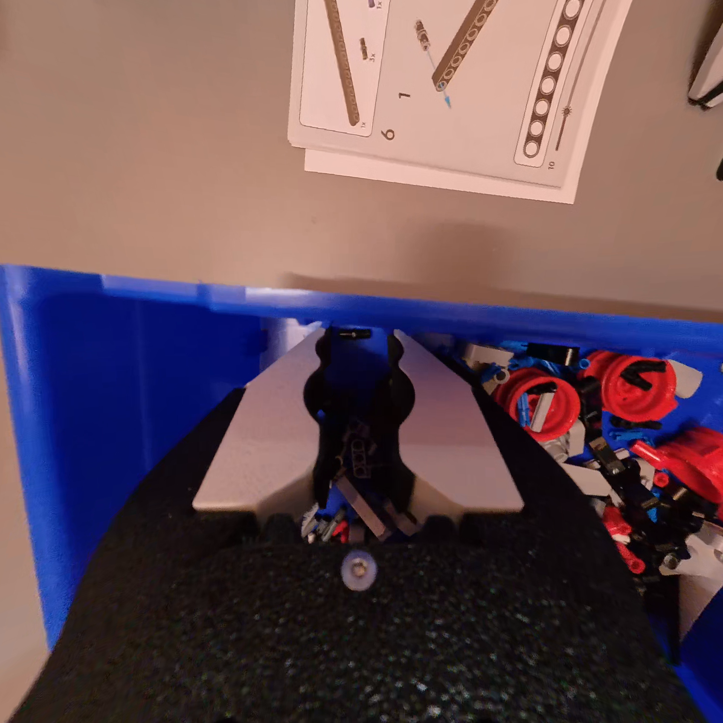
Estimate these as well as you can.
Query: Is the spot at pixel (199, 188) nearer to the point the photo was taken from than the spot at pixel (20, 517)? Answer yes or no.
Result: yes
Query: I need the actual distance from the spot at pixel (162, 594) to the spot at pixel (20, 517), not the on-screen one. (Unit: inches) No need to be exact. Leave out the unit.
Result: 9
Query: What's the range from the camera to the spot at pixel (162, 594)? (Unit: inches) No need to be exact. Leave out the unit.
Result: 2
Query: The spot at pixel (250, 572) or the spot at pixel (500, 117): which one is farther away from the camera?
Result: spot at pixel (500, 117)
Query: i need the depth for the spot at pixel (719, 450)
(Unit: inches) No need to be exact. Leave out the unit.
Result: 6
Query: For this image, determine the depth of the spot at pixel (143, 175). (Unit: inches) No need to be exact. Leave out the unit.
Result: 6
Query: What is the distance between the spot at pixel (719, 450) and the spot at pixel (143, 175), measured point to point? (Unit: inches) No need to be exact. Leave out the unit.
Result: 12
